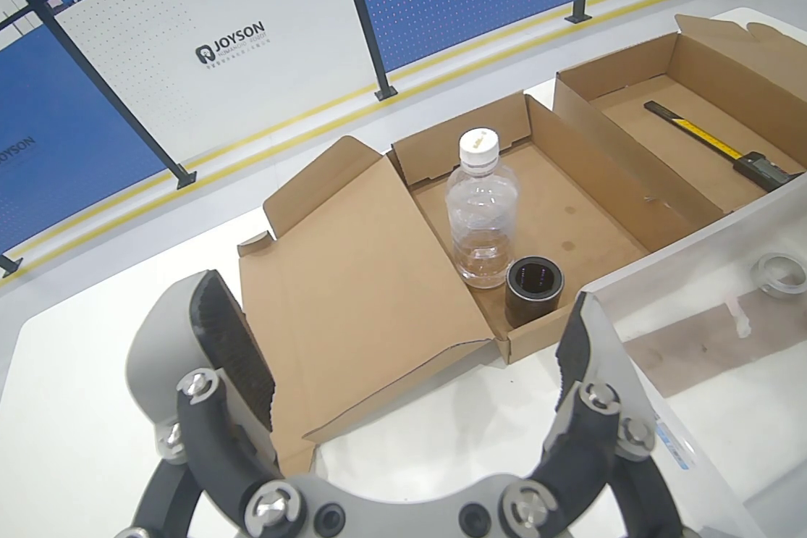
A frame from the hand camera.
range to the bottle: 31.3 centimeters.
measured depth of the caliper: 42.8 centimeters.
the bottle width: 6.5 centimeters.
